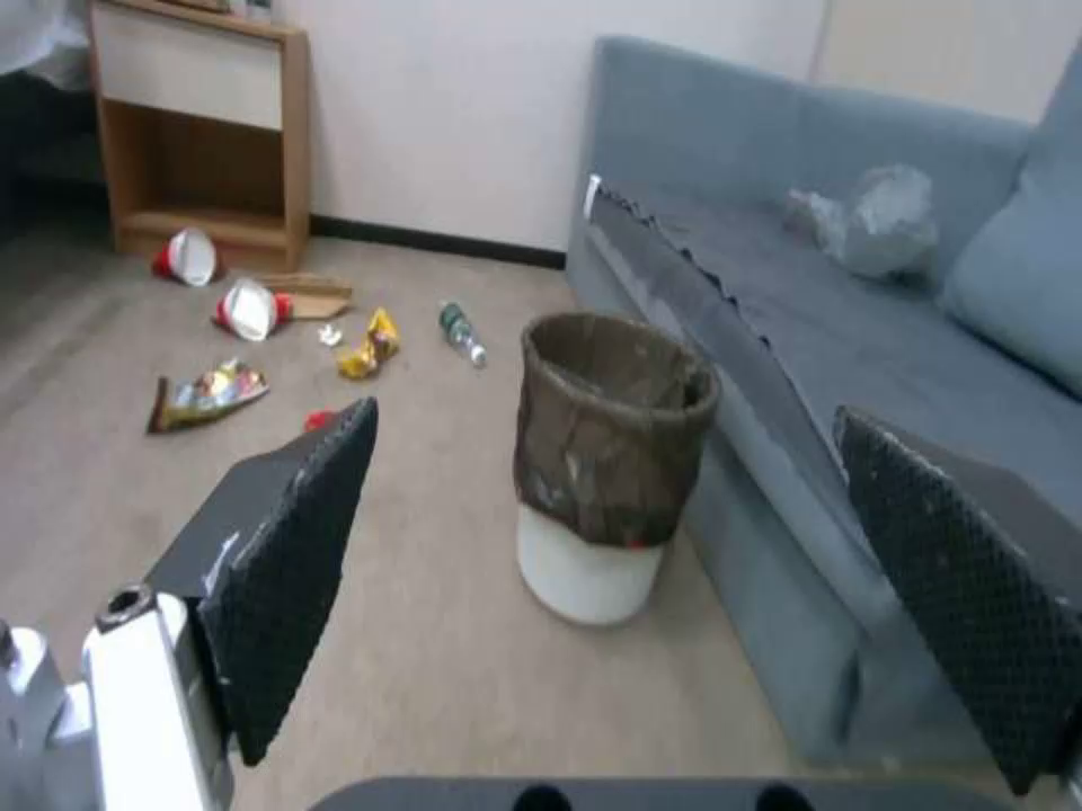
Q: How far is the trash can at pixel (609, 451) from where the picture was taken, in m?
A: 0.611 meters.
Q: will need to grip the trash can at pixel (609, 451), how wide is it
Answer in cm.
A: Looks like 22.6 centimeters.
